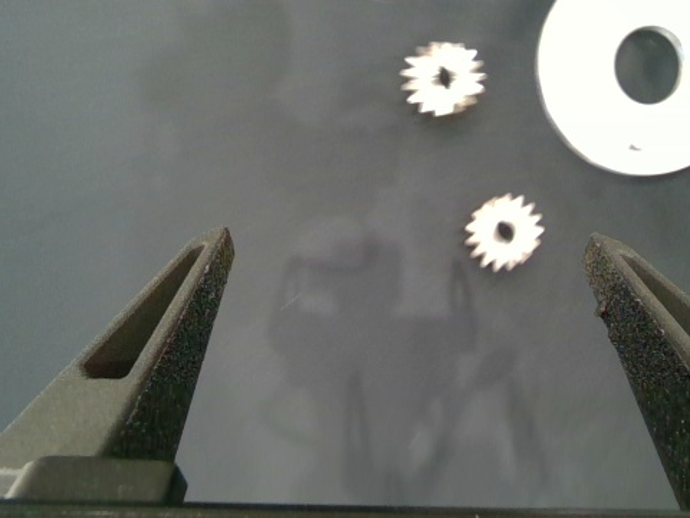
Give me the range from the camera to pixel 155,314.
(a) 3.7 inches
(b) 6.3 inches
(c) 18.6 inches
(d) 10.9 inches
(a) 3.7 inches
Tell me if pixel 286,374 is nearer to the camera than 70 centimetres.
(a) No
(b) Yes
(b) Yes
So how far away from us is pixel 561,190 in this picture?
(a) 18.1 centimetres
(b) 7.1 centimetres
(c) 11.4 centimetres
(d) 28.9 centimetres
(d) 28.9 centimetres
